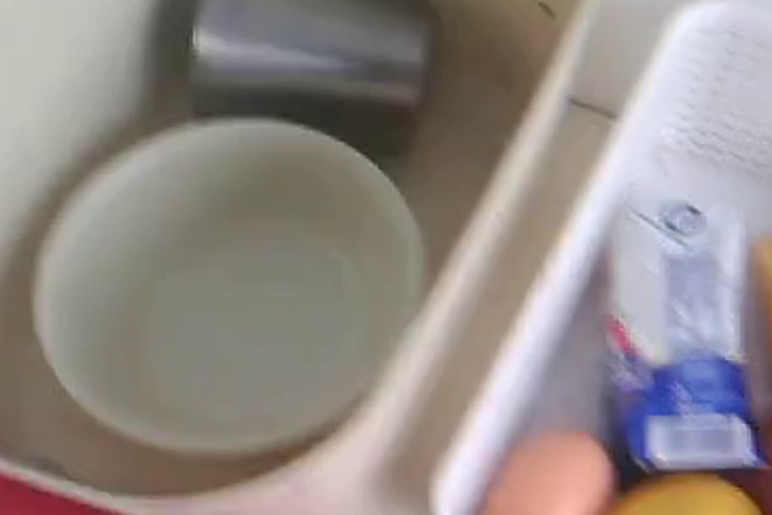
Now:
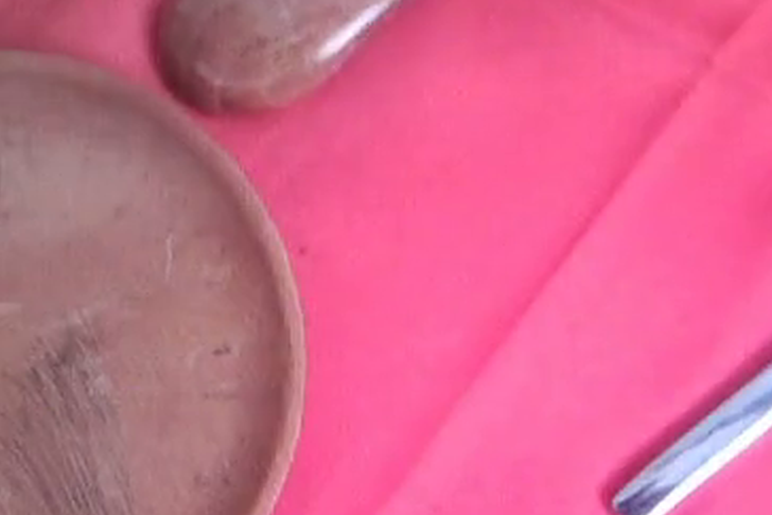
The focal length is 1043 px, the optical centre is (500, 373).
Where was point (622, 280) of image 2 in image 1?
out of view
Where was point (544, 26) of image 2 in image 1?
out of view
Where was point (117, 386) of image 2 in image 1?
out of view
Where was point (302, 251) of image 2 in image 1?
out of view
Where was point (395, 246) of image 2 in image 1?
out of view
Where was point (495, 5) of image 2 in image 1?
out of view
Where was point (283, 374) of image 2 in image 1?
out of view
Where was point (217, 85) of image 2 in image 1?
out of view
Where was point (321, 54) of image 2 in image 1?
out of view
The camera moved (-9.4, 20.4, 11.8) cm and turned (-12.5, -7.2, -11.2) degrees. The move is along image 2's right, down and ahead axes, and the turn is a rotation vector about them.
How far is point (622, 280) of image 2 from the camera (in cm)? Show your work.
In image 1: out of view, so can't triangulate
Depth by eye ≈ 24.4 cm
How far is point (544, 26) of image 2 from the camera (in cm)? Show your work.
In image 1: out of view, so can't triangulate
Depth by eye ≈ 25.2 cm
